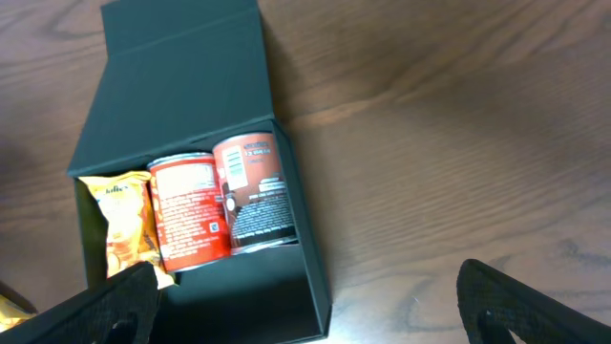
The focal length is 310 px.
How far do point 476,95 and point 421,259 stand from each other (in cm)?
18.0

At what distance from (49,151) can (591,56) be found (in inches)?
24.41

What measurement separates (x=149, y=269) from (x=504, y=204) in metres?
0.33

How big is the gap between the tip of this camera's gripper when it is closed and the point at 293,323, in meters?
0.21

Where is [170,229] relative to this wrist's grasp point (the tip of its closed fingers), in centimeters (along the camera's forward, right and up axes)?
(17.7, -11.6, -1.7)

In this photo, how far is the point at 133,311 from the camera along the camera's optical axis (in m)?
0.08

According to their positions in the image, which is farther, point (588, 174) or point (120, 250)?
point (588, 174)

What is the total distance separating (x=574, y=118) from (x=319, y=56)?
26.8cm

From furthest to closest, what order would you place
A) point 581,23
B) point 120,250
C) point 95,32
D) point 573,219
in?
point 95,32 > point 581,23 > point 573,219 > point 120,250

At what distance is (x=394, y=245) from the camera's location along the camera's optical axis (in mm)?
314

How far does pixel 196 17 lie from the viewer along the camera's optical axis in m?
0.38

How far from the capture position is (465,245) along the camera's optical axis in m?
0.30

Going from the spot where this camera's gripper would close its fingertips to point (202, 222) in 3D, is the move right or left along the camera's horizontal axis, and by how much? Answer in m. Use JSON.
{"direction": "left", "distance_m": 0.089}

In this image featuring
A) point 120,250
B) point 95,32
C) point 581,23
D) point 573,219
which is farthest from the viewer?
point 95,32

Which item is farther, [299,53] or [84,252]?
[299,53]

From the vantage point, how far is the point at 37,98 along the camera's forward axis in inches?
15.56

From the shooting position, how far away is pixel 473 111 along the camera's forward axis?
0.32 metres

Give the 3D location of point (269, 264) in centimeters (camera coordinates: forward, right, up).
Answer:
(32.6, -3.5, -9.9)

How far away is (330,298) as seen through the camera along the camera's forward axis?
12.36 inches

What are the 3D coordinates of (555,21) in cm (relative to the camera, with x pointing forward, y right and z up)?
(32.2, 26.5, 15.6)

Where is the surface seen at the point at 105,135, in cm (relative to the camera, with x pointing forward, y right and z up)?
(28.7, -18.4, 3.3)

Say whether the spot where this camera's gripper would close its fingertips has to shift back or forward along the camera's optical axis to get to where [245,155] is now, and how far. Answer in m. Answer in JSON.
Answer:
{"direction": "forward", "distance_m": 0.178}

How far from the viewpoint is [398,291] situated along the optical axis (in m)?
0.31

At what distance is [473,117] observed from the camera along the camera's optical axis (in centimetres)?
32.0

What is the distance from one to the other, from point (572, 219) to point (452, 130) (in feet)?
0.46

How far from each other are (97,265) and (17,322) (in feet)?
0.54

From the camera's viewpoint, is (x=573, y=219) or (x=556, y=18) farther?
(x=556, y=18)
